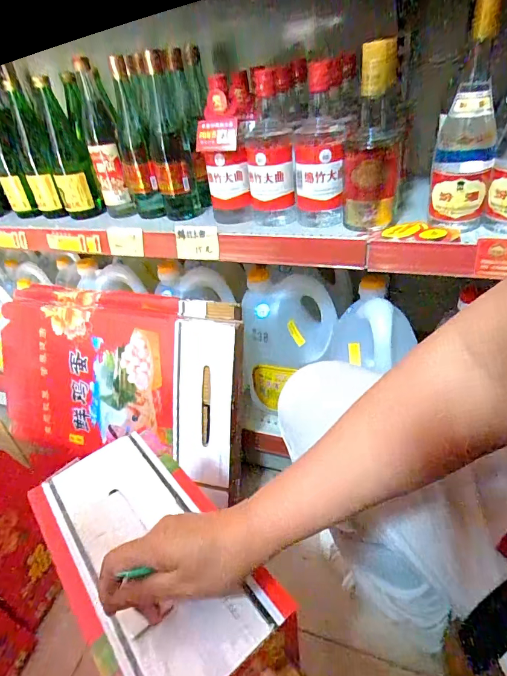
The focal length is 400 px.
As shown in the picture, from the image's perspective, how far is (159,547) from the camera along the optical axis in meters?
0.31

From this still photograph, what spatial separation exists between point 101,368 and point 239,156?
0.44 m

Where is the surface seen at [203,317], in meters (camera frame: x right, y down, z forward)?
(-0.089, -0.037, 0.715)

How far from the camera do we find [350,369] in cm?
50.4

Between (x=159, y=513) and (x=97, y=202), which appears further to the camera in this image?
(x=97, y=202)

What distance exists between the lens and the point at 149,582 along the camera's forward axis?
11.75 inches

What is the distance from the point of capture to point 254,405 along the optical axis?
2.735 feet

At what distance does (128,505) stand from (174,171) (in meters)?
0.56

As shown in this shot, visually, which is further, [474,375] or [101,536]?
[101,536]

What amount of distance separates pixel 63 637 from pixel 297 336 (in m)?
0.63

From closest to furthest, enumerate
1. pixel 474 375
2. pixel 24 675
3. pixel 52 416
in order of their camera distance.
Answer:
pixel 474 375 → pixel 24 675 → pixel 52 416

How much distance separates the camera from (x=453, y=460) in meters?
0.28

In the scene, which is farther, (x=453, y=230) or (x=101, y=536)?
(x=453, y=230)

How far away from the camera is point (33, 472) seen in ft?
2.08

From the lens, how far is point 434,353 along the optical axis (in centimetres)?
28.5

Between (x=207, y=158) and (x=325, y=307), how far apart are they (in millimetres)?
323

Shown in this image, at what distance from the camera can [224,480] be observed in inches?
27.55

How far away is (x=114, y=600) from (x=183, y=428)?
41.3 centimetres

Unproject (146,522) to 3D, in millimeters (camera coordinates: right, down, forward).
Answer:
(-108, 187, 409)

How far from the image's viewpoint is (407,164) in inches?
26.03

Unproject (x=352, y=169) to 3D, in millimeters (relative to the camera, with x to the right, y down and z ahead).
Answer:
(151, -257, 615)

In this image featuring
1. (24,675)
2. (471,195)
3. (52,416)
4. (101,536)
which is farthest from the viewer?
(52,416)

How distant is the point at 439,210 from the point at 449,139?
92 mm
